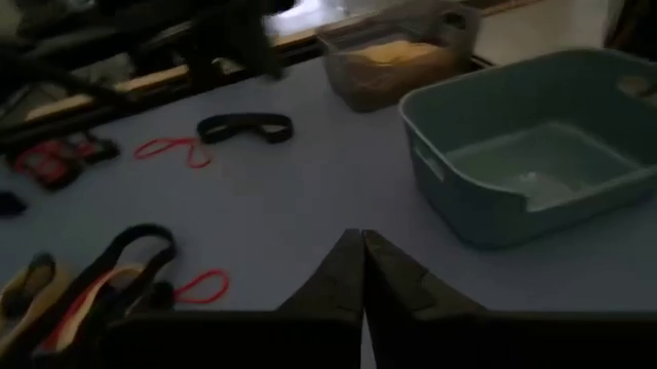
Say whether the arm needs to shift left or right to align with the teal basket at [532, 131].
right
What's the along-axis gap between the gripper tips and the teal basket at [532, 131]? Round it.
10 in
